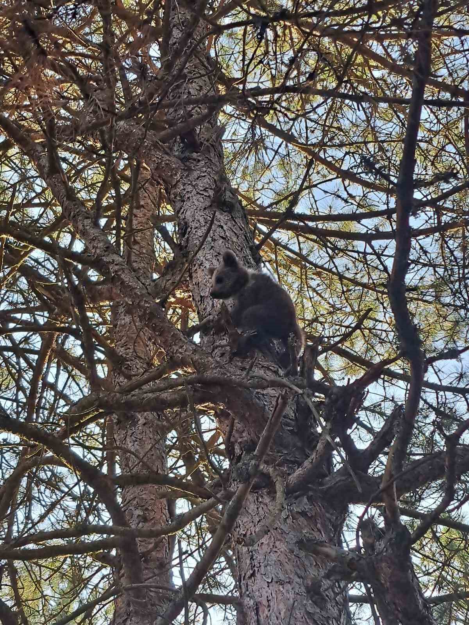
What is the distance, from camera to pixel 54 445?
2.47 meters

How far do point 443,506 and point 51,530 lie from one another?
1667 millimetres

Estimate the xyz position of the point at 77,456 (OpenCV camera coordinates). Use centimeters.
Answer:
(-64, 59, 247)

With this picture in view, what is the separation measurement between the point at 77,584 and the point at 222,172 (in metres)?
2.42

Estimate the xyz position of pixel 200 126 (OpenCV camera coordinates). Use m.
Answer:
(-0.22, -1.20, 3.92)

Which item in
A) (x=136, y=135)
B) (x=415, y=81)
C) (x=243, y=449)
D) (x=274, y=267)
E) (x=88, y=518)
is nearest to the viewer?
(x=415, y=81)

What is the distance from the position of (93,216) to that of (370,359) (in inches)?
85.1

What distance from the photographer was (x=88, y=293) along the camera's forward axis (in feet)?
14.8

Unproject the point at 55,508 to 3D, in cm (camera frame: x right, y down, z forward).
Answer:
(-93, 101, 314)

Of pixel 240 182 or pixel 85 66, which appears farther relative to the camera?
pixel 240 182

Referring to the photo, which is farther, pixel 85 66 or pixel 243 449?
pixel 85 66

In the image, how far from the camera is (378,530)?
79.4 inches

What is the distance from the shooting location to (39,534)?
8.00 feet

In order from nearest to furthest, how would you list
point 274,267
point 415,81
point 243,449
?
point 415,81, point 243,449, point 274,267

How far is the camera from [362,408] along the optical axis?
3.05 metres

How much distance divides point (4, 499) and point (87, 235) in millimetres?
1441

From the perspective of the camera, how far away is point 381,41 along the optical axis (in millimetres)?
2422

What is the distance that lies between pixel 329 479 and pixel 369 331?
2157mm

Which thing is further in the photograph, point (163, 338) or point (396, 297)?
point (163, 338)

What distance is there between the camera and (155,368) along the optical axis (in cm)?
285

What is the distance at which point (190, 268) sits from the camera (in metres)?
3.22

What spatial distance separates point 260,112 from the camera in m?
2.79

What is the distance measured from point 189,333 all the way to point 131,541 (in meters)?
0.98
